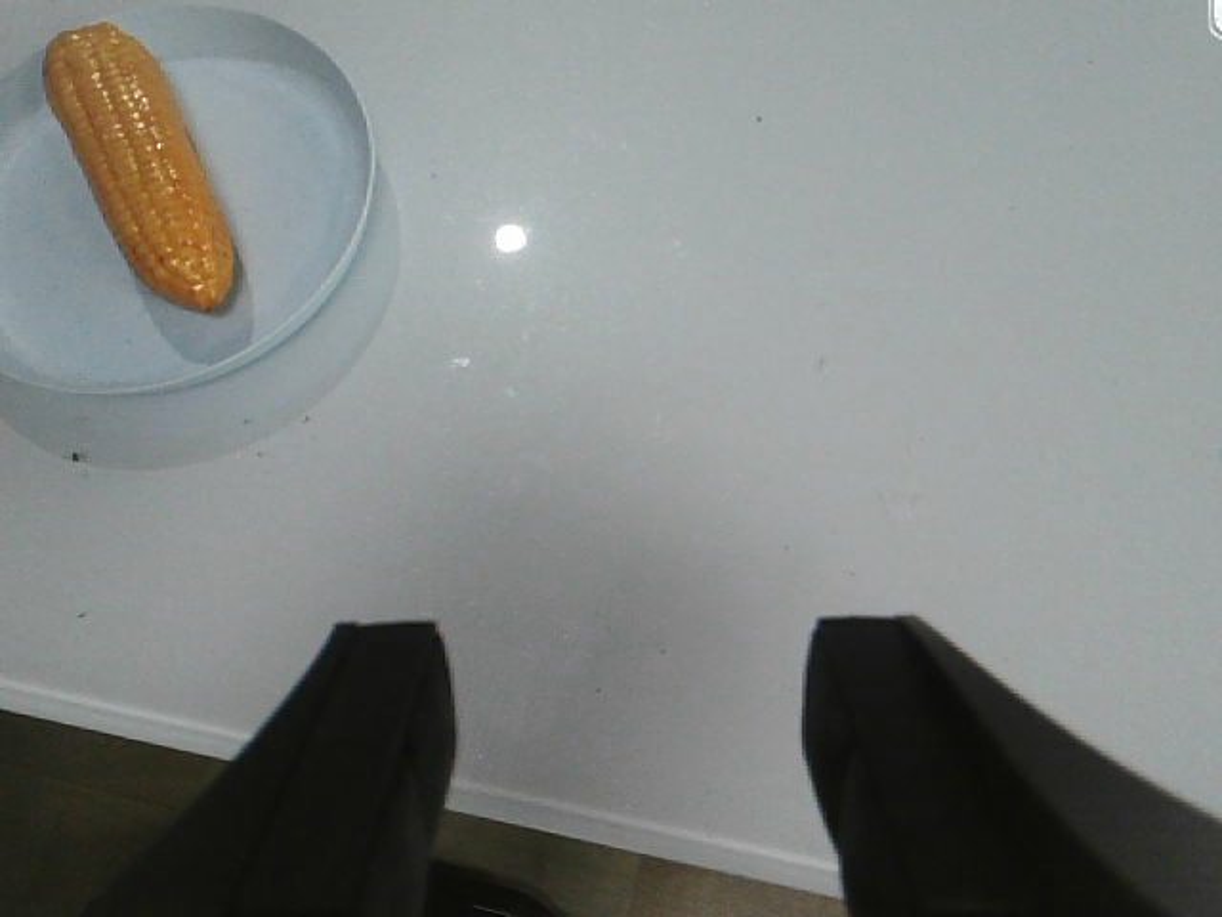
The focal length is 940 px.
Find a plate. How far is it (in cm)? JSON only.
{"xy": [273, 113], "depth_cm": 41.6}
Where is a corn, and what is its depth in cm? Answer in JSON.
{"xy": [111, 100], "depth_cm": 37.0}
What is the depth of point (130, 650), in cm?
33.5
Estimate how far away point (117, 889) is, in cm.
7.1
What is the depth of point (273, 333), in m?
0.36
